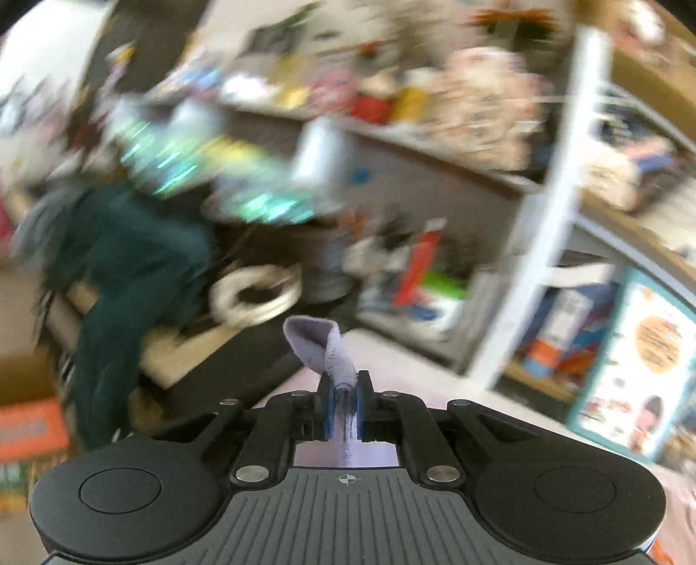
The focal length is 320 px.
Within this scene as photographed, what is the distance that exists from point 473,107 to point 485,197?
31.4cm

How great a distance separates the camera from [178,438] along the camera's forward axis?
0.242 feet

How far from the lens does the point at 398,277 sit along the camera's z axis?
23.51 inches

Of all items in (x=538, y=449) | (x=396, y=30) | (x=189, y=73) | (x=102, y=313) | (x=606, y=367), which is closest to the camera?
(x=538, y=449)

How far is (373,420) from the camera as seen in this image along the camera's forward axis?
0.307ft

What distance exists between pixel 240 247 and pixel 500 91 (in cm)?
41.1

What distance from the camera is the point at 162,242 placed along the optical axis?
0.276m

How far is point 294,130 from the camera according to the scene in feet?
2.448

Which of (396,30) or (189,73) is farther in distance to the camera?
(189,73)

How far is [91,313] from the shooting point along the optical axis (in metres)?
0.207

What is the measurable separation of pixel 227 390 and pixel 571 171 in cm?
47.8

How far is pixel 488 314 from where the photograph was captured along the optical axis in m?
0.475

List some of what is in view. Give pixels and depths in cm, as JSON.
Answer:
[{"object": "white shelf post", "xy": [525, 257], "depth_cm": 38.9}, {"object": "dark teal garment", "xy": [126, 277], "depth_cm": 23.7}, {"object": "cluttered black side table", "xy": [225, 360], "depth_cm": 28.2}]

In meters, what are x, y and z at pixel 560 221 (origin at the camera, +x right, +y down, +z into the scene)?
(0.280, -0.105, 0.358)

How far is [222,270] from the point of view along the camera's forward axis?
0.368m

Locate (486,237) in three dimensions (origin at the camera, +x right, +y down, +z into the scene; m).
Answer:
(0.297, -0.135, 0.655)

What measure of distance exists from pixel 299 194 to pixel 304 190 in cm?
2.0
